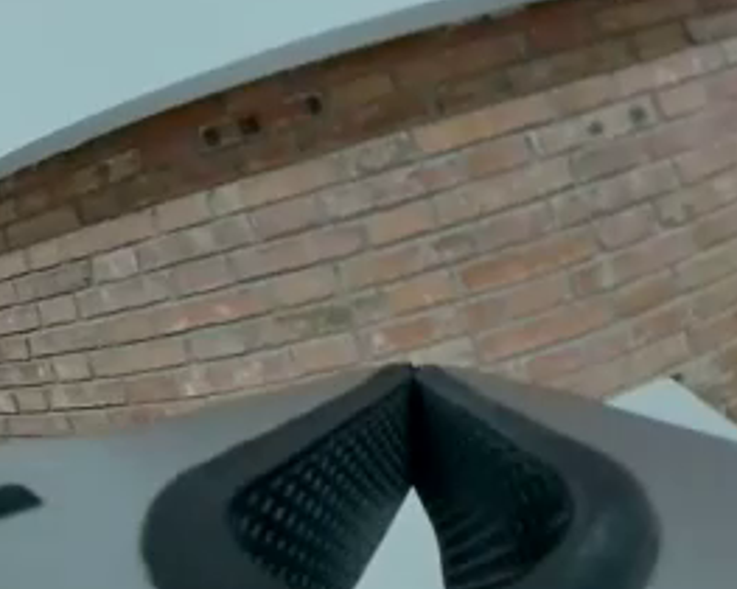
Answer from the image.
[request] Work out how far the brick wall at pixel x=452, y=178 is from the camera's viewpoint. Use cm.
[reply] 63.8
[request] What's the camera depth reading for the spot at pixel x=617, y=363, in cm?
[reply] 66.1
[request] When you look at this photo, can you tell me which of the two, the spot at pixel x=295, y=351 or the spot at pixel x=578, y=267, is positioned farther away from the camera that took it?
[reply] spot at pixel x=295, y=351
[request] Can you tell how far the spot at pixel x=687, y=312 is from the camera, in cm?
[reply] 62.8
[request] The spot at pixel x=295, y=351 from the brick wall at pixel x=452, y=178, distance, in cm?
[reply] 38.6
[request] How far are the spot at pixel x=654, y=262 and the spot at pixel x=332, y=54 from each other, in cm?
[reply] 64.7
